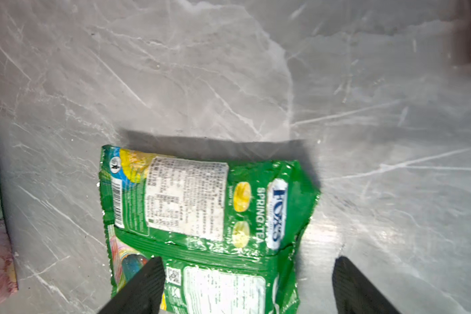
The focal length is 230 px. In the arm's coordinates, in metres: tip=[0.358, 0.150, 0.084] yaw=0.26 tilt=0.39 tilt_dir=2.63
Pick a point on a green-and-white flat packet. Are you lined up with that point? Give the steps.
Green-and-white flat packet: pixel (208, 233)
Where the gripper would land: (273, 207)
Offset right in the image ≈ -0.043 m
Offset up in the image ≈ -0.021 m
Image right, in the arm's axes = (cos(yaw), sin(yaw)) = (cos(0.26), sin(0.26)) = (0.966, 0.257)
Image up, in the arm's axes = (-sin(yaw), cos(yaw)) = (-0.257, 0.966)
Move = offset right × image right + offset up × image up = -0.043 × (0.966, 0.257) + (-0.021) × (-0.257, 0.966) = (-0.036, -0.031) m
New position = tip + move = (0.358, 0.150) + (-0.036, -0.031) = (0.322, 0.119) m
Distance to move = √((-0.036)² + (-0.031)²) = 0.048 m
Lined up (within 0.02 m)? 0.048 ≥ 0.02, so no
